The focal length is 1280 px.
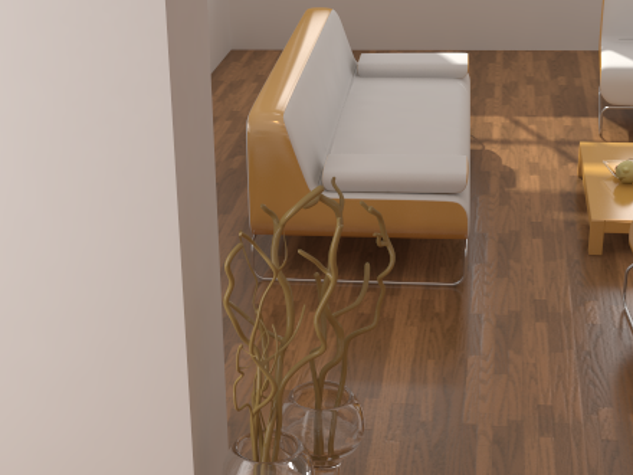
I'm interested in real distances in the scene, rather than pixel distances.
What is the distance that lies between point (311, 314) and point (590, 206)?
51.0 inches

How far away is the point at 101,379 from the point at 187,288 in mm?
280

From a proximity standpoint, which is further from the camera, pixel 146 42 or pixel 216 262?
pixel 216 262

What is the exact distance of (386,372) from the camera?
4.21m

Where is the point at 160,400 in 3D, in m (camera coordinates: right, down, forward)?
(-0.33, 0.35, 2.67)

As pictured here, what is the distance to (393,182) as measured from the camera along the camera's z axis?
4765mm

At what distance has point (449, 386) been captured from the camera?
411cm

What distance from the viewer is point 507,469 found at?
3.65 meters

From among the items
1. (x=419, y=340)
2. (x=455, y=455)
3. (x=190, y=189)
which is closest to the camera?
(x=190, y=189)

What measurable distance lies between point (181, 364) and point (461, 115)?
3.31m

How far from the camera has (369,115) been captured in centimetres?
569

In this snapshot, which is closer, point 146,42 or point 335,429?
point 146,42

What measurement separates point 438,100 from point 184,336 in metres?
3.51

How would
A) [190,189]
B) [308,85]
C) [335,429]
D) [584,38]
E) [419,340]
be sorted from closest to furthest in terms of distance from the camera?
[190,189] → [335,429] → [419,340] → [308,85] → [584,38]

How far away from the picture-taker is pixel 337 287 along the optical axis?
4863 mm

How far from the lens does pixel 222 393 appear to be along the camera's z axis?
300cm

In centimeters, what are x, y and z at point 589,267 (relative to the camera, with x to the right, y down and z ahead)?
(104, 12, 501)

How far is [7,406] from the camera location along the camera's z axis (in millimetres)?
2730

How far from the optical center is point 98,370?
8.74 ft

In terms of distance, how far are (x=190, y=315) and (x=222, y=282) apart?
89.5 inches

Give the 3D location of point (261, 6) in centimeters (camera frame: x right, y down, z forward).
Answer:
(-37, -150, 841)

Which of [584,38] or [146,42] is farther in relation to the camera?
[584,38]

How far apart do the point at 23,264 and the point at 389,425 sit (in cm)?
162
